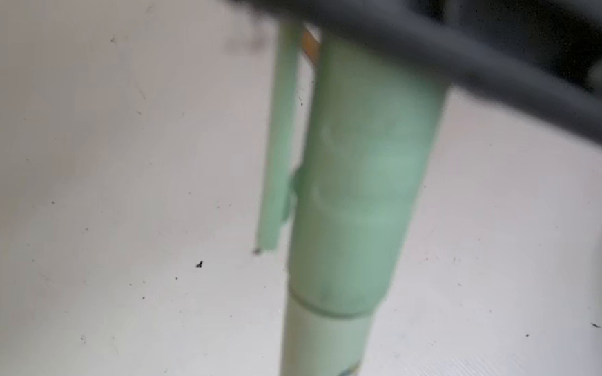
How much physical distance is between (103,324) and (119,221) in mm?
68

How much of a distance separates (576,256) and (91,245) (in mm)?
411

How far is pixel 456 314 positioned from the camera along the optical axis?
36.0cm

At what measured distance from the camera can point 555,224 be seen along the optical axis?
0.431 m

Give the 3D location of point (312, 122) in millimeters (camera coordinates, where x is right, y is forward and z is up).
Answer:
(1, 52, 7)

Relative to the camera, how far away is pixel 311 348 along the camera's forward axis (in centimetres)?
6.1

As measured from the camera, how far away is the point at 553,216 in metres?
0.434

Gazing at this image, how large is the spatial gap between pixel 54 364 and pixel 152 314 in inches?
2.45

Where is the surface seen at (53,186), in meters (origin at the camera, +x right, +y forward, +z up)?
(-0.169, 0.315, 0.000)

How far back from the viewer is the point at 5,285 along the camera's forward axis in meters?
0.278

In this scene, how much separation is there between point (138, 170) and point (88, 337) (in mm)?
115

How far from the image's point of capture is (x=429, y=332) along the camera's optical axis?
0.346 metres

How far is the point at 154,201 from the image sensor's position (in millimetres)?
330

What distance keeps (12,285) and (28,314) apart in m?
0.020

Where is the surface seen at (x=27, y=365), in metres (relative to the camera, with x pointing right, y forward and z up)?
(-0.162, 0.262, -0.099)

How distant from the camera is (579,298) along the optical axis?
15.83 inches

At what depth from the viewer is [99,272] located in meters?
0.298
